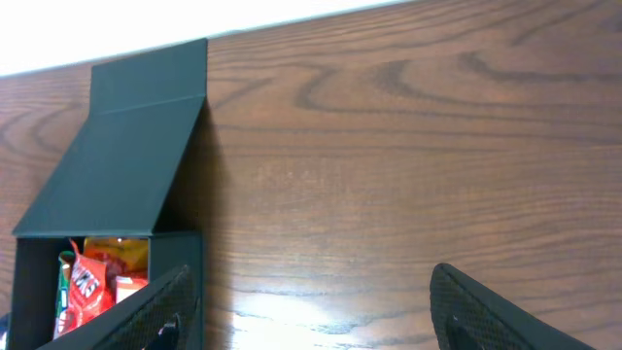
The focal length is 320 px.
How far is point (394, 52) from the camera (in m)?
0.323
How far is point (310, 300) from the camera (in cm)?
32.1
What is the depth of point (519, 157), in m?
0.277
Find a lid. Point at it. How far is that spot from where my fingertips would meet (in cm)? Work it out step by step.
Where the fingertips would meet: pixel (307, 289), depth ≈ 9.5 cm
Lid: pixel (102, 194), depth ≈ 34.4 cm
Forward = object depth - fingertip depth = 34.4 - 9.5 = 24.9 cm
Right of the fingertips ≈ -22.6 cm
Down from the fingertips ≈ -1.1 cm
Distance = sqrt(forward^2 + right^2 + down^2) = sqrt(24.9^2 + (-22.6)^2 + (-1.1)^2) = 33.6 cm
